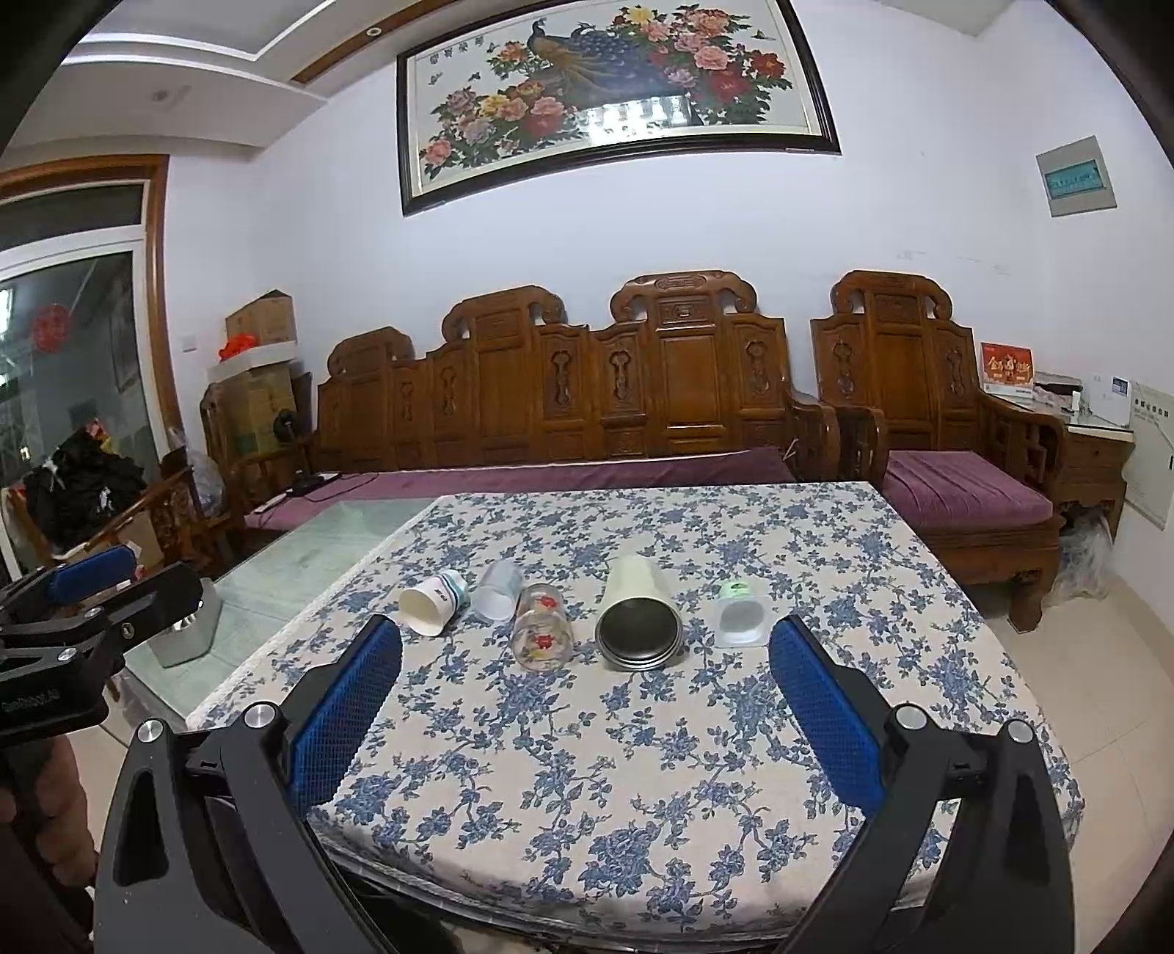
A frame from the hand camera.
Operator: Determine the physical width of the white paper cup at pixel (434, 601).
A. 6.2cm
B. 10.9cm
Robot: A.
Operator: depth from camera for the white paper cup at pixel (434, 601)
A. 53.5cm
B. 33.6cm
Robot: A.
